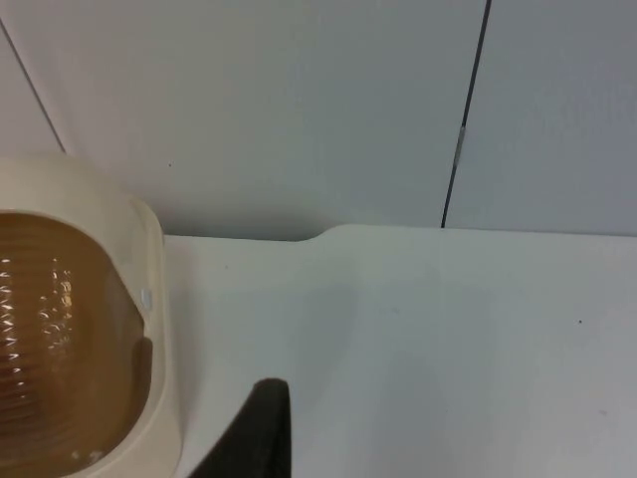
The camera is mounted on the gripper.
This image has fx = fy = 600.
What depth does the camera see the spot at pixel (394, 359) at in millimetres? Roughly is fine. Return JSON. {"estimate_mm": 585}
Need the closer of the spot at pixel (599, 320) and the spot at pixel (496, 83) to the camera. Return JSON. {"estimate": "spot at pixel (496, 83)"}
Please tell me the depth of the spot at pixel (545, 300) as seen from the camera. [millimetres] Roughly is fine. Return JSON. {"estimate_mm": 623}
